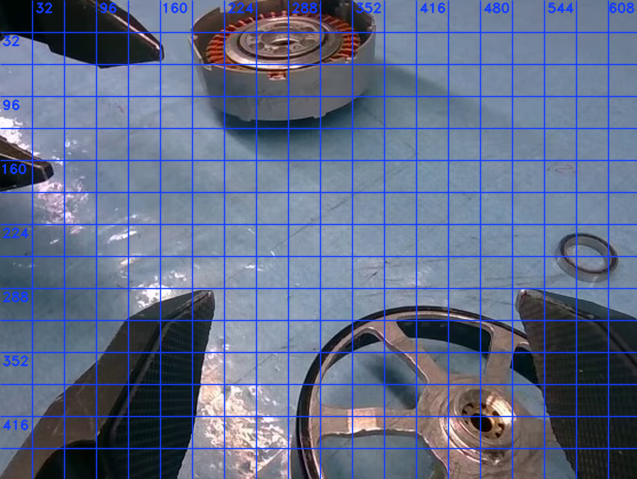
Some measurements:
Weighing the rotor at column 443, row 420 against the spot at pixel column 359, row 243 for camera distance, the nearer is the rotor at column 443, row 420.
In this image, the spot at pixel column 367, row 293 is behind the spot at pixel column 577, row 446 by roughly 3 inches.
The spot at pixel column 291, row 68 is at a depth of 9 inches.
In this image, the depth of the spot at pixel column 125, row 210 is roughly 8 inches.
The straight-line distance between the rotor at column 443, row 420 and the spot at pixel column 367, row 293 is 2 inches.
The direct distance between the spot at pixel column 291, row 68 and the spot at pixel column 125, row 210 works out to 4 inches.
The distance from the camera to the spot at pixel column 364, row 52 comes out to 9 inches.
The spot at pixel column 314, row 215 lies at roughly 8 inches from the camera.
